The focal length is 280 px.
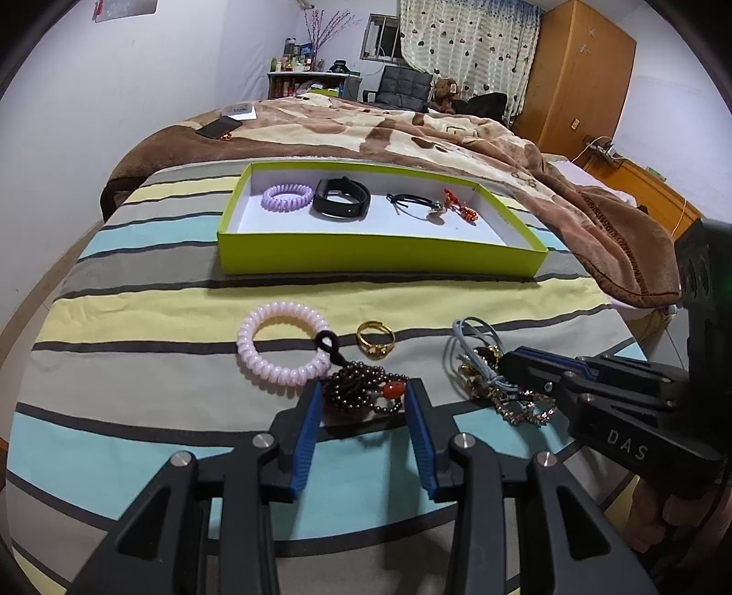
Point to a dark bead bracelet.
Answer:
(366, 392)

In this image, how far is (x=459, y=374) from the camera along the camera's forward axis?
15.2cm

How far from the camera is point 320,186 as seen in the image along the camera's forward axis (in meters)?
0.248

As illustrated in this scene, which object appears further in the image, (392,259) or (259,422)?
(392,259)

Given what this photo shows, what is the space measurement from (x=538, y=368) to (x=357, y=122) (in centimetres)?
97.0

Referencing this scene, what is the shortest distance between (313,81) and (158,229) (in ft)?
8.238

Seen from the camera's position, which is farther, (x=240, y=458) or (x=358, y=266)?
(x=358, y=266)

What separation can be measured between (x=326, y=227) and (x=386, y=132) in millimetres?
748

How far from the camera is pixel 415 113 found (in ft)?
3.506

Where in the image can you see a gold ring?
(375, 339)

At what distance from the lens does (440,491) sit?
64mm

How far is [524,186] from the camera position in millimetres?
716

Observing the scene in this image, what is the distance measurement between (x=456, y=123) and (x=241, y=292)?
1.426 m

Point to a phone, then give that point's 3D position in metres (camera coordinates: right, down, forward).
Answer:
(218, 127), at (-0.420, -0.547, 0.610)

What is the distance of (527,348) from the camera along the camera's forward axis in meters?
0.153

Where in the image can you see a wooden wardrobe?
[581,78]

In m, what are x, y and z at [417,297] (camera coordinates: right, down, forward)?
(0.038, -0.012, 0.189)

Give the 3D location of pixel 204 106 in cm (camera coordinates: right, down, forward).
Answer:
(-103.3, -136.2, 124.6)

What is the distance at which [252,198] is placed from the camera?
255 mm

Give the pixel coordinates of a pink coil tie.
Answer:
[282,348]

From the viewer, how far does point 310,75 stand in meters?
1.743

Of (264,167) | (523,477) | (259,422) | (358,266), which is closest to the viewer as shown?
(523,477)

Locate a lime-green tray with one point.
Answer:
[380,263]
